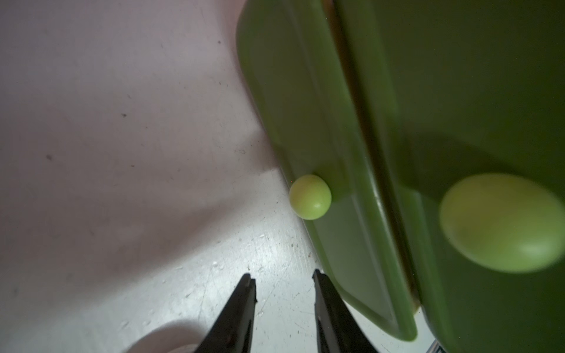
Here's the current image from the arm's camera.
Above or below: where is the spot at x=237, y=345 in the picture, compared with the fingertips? The spot at x=237, y=345 appears below the fingertips in the picture.
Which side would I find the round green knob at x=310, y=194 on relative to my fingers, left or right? With respect to the fingers, the round green knob at x=310, y=194 is located on the right.
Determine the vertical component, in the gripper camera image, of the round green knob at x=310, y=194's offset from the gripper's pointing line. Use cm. The tool-frame vertical offset from the gripper line to the round green knob at x=310, y=194 comes out to 3.0 centimeters up.
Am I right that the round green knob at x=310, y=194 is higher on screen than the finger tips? Yes.
